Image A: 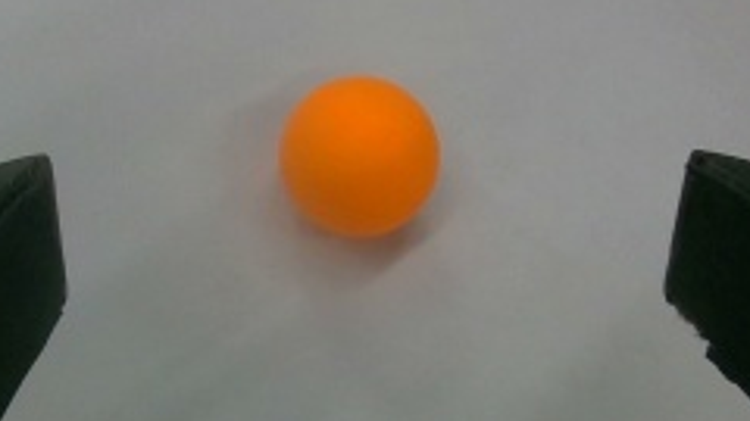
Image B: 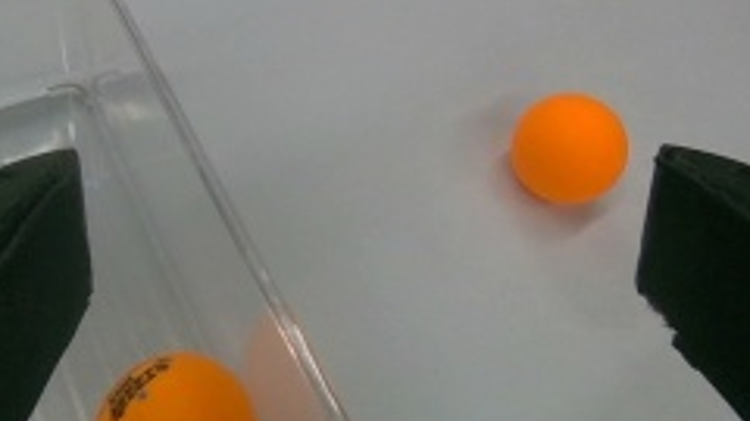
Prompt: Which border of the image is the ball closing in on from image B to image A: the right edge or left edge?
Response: Left edge

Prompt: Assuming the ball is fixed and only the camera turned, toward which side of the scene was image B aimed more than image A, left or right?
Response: Left

